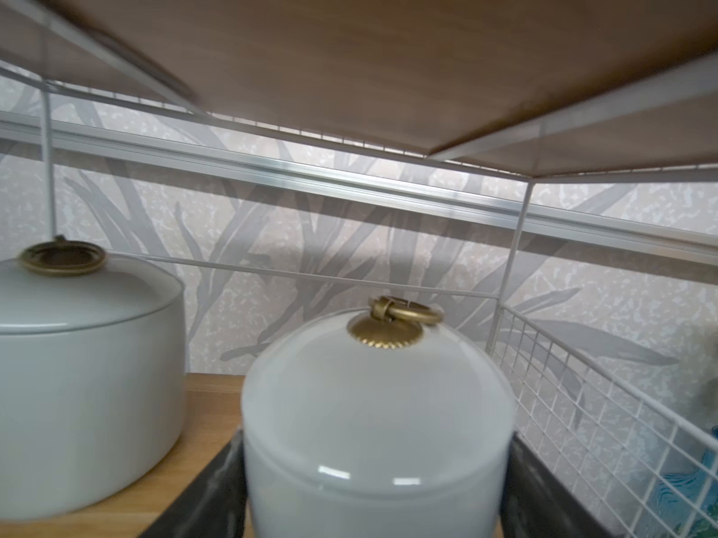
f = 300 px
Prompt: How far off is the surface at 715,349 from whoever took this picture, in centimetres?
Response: 36.2 cm

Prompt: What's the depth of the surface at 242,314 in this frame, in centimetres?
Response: 43.9 cm

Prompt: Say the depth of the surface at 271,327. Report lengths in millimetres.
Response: 438 mm

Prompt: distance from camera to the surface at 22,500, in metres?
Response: 0.112 m

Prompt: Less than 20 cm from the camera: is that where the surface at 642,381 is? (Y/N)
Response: N

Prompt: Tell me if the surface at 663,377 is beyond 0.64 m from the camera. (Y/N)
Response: N

